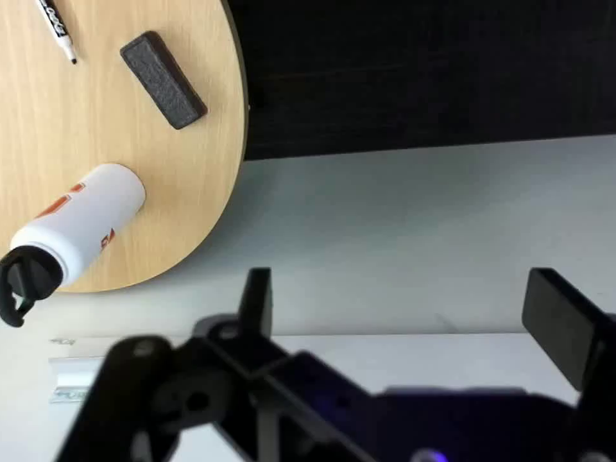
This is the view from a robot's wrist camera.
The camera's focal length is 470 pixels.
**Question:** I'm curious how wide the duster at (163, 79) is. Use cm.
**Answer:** 5.5cm.

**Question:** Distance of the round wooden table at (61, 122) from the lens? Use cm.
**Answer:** 70.0cm.

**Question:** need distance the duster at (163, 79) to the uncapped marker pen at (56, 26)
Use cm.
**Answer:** 16.0cm.

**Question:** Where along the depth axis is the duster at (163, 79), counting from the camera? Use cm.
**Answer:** 62.4cm.

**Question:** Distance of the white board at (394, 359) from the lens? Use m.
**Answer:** 0.646m.

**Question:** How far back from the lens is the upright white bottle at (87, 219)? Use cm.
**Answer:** 63.4cm.

